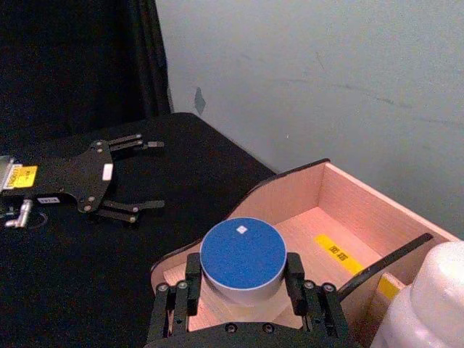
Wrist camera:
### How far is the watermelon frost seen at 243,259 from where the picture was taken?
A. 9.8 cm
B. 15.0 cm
B. 15.0 cm

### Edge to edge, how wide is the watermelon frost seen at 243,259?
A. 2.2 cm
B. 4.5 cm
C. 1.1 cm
B. 4.5 cm

